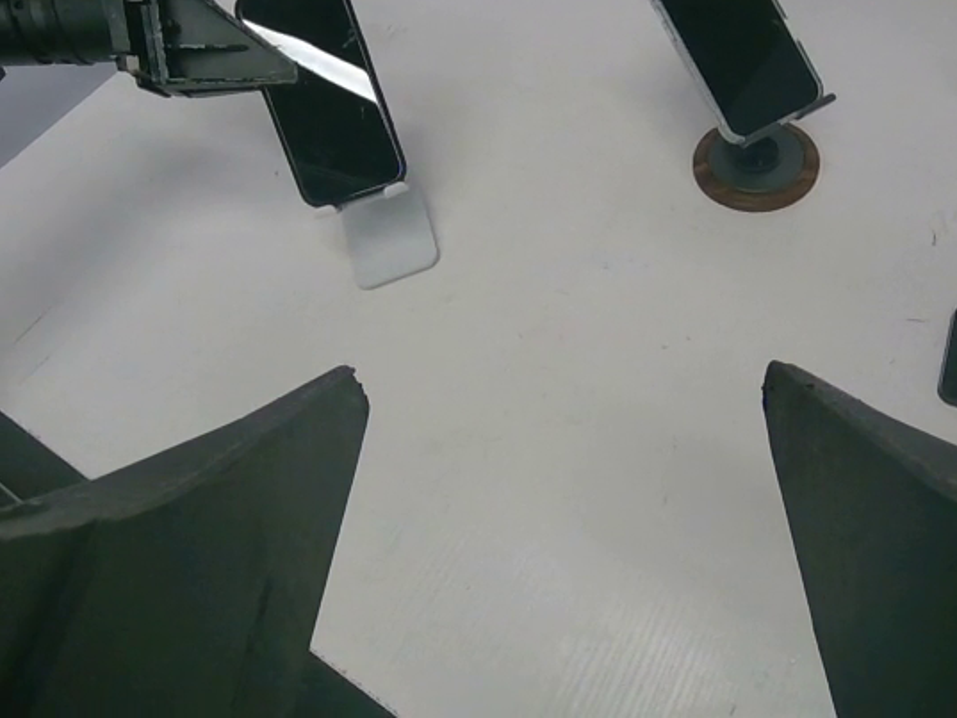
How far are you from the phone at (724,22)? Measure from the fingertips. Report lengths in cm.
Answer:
37.9 centimeters.
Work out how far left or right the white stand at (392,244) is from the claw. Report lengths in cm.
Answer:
Left: 13.8 centimeters.
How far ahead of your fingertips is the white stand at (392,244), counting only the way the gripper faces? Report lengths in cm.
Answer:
29.7 centimeters.
